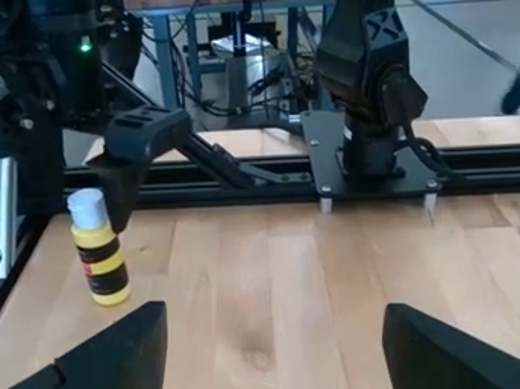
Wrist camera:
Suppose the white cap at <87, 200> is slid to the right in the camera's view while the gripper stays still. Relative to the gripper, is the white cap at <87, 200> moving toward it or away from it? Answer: toward it
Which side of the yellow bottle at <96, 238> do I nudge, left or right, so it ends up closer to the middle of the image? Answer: left
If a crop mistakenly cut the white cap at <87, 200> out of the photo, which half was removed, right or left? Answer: left
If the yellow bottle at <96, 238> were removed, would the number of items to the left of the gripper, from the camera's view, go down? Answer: yes
